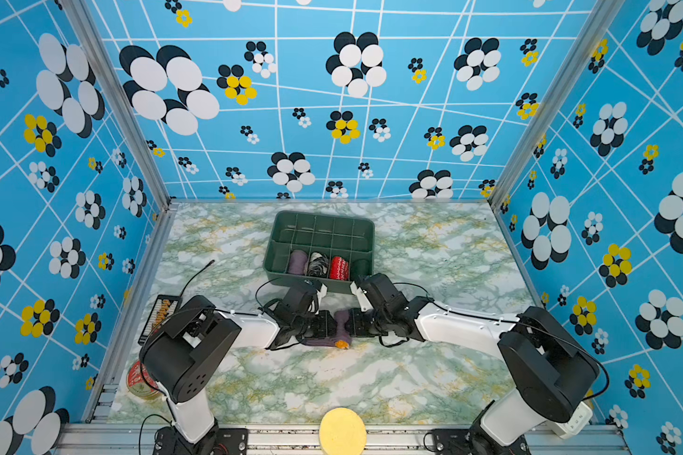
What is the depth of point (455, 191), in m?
1.232
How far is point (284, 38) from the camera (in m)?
0.857
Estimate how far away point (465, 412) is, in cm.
80.1
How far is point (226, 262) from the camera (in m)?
1.068
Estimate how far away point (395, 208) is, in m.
1.203
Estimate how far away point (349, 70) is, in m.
0.919
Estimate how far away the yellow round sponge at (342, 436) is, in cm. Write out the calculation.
Real size: about 10.1 cm
Endpoints: (319, 436), (366, 436)
Size in the image = 366 - 319 = 47 px
Focal length: about 350 px
Depth = focal length * real size / size in the image = 350 * 10.1 / 47 = 75.2 cm
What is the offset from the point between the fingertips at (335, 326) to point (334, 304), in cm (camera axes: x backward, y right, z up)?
-5.8, 0.1, 4.8
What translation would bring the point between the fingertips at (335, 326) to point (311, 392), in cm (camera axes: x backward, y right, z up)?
8.9, -6.5, -13.4
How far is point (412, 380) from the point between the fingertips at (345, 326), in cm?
20.3
